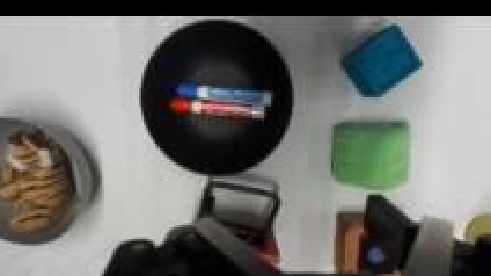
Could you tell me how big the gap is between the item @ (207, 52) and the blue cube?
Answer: Roughly 6.9 centimetres
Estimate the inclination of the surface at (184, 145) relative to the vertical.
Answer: Roughly 29 degrees
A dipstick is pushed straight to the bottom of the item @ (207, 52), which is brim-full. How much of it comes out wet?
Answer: Roughly 5.6 centimetres
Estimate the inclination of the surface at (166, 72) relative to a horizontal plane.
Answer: Roughly 62 degrees
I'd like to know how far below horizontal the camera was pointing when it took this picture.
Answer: Roughly 82 degrees
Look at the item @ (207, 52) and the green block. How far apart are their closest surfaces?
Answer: Roughly 7.0 centimetres
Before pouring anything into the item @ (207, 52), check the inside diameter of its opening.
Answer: Roughly 16.8 centimetres
